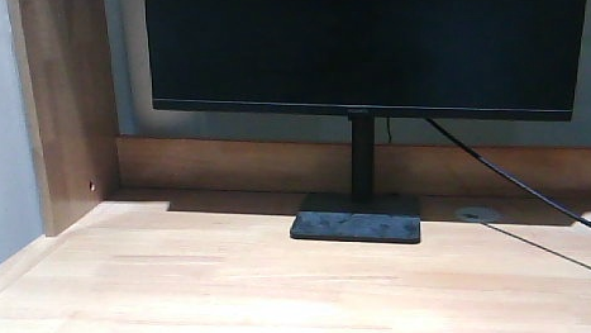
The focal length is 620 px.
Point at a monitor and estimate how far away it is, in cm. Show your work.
Position in the image: (362, 27)
Edge pixels: (152, 96), (573, 96)
Apparent size = 573 - 152 = 421 px
Real size: about 56.8 cm
Distance = focal length * real size / apparent size = 620 * 56.8 / 421 = 83.6 cm
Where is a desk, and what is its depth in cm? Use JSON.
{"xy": [338, 294], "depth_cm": 67.5}
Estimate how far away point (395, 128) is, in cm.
100.8
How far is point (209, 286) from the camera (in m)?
0.686
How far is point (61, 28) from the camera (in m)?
0.805
